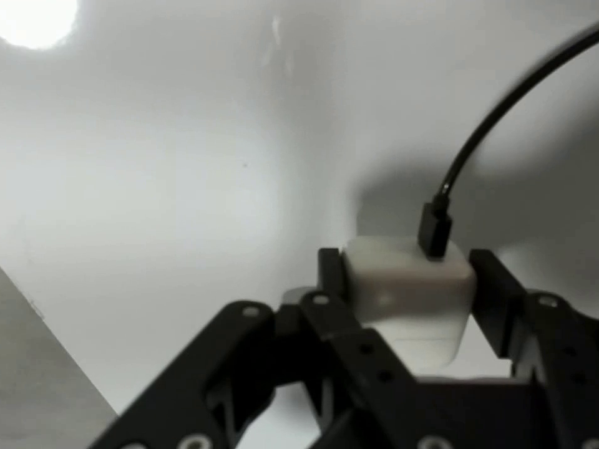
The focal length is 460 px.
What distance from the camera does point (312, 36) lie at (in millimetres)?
157

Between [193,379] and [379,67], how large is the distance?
4.78 inches

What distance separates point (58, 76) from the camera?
0.167 meters

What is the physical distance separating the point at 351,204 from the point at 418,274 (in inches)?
2.19

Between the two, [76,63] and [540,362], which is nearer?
[540,362]

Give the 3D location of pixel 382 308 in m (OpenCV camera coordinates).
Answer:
(0.026, 0.027, 0.144)

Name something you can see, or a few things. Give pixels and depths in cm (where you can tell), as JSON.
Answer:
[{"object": "cable", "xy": [522, 85]}, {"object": "white adapter", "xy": [406, 305], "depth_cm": 14.3}]

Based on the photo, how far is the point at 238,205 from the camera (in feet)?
0.626

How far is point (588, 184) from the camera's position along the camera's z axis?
182 millimetres

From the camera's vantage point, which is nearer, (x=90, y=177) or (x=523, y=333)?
(x=523, y=333)

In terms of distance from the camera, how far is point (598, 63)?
0.520ft

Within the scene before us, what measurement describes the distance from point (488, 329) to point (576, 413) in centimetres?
7.3

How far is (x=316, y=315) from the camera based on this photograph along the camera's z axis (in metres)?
0.117

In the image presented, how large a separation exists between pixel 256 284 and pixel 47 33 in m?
0.123

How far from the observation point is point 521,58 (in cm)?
15.9

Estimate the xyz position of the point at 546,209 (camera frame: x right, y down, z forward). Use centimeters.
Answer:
(10.4, -0.6, 18.8)

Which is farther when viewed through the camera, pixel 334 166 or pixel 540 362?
pixel 334 166

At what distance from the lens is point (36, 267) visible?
0.683 feet
